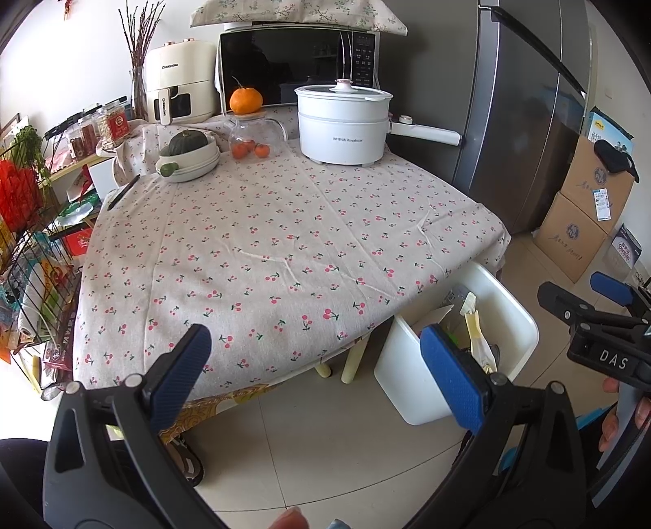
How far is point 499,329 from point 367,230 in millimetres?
328

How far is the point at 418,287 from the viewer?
12.09 inches

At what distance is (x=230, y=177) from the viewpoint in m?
0.53

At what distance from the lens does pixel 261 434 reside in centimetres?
41.4

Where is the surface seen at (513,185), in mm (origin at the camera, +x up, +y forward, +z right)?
(241, 635, 682)

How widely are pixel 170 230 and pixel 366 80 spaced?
2.233ft

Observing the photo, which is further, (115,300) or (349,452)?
(349,452)

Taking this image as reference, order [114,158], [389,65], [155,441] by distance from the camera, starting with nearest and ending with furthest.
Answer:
[155,441] < [114,158] < [389,65]

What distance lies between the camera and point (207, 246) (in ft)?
1.19

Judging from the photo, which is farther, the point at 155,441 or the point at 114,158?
the point at 114,158

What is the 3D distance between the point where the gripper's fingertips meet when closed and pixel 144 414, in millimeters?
96

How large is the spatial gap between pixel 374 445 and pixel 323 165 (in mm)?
641

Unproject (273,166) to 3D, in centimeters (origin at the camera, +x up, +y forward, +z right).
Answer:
(21.8, 57.5, -10.1)

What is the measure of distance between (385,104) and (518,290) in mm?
767

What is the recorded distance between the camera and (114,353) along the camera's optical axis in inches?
8.08

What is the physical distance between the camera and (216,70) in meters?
0.54

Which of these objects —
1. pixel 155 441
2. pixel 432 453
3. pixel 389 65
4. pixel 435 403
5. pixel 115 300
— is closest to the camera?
pixel 155 441

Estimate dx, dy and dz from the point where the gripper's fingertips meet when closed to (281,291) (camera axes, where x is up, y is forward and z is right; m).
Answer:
(-0.008, 0.171, -0.041)

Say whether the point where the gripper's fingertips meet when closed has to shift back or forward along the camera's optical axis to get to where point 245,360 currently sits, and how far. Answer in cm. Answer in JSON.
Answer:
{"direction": "forward", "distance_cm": 11.0}

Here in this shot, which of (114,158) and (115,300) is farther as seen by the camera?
(114,158)

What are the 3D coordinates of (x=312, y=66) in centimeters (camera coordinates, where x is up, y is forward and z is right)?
(54.8, 57.0, -0.7)

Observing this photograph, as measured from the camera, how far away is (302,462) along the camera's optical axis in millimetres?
372

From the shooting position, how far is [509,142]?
507 mm

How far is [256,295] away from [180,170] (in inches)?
15.52

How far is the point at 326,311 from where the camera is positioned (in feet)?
0.92

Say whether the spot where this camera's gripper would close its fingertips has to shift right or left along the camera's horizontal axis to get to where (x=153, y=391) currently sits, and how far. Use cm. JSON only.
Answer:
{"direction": "left", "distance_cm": 5.1}

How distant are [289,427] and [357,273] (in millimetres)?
366
